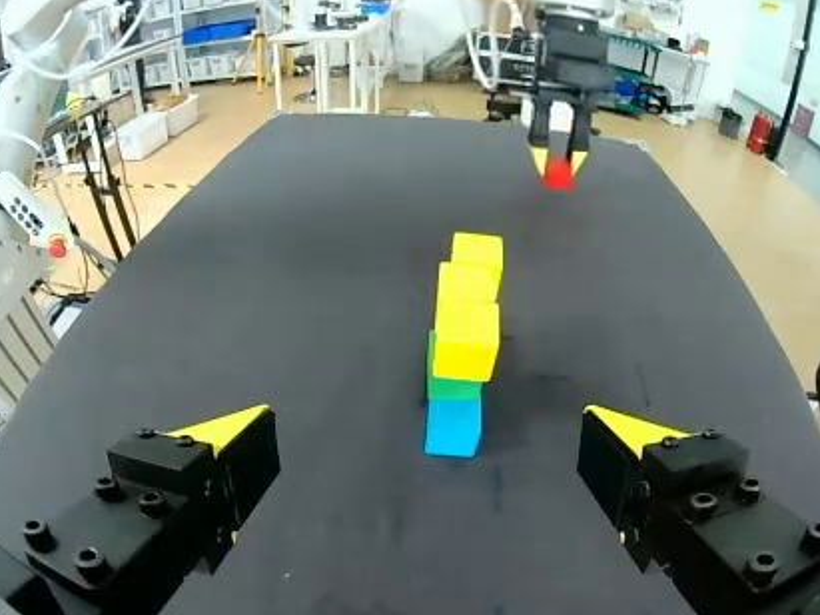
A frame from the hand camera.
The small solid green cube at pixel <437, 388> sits 23cm from the camera.
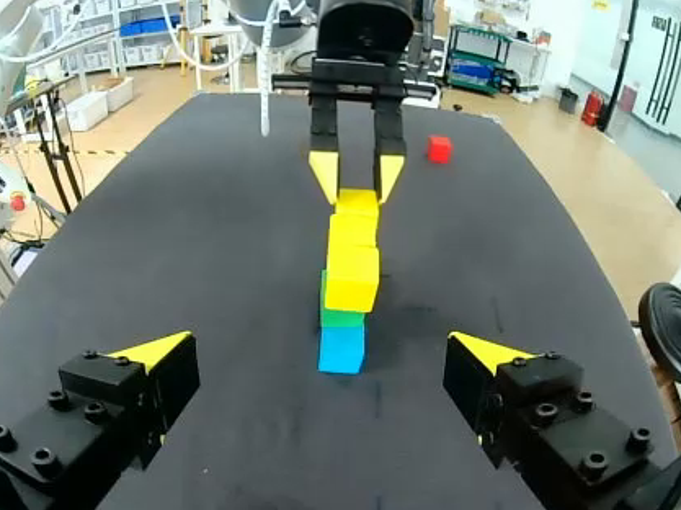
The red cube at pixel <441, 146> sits 49cm from the camera.
